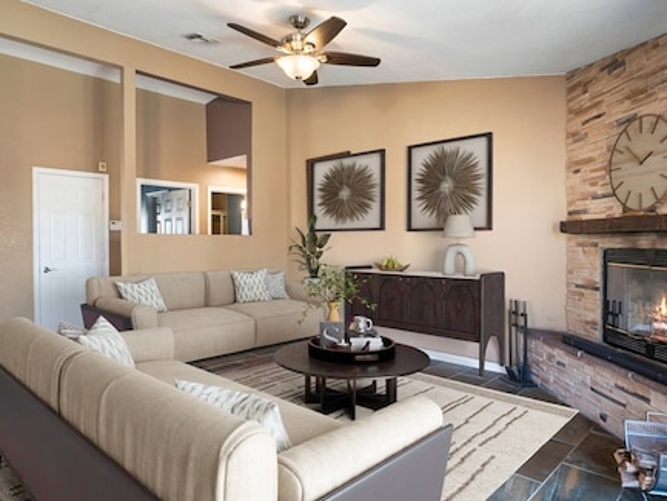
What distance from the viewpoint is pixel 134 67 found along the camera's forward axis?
4.61 meters

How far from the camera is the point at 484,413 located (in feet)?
11.2

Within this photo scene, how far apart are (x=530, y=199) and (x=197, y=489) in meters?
4.18

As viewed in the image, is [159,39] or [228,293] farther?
[228,293]

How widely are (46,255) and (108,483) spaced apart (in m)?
4.84

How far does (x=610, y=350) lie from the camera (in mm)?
3460

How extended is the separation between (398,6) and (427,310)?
270cm

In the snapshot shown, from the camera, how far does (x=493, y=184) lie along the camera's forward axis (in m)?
4.66

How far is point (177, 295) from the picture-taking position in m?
4.99

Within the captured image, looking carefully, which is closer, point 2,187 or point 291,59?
point 291,59

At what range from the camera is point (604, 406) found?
10.5 ft

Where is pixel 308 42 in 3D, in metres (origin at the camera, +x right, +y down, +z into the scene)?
(-0.19, -1.57, 3.48)

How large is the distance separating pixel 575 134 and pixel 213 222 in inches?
198

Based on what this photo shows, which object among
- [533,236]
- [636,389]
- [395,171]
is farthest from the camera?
[395,171]

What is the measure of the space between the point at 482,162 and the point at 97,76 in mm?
4720

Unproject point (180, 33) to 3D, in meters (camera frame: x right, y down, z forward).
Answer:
(-1.43, -2.04, 4.29)

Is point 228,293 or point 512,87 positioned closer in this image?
point 512,87

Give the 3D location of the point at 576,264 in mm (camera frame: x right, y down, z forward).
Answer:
(2111, 117, 4121)

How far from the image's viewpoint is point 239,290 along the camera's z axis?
542 cm

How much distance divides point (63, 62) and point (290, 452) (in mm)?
5713

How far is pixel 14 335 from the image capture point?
87.7 inches

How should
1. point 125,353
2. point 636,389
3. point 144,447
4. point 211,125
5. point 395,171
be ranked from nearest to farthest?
point 144,447, point 125,353, point 636,389, point 395,171, point 211,125

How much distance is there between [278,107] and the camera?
6.17 metres
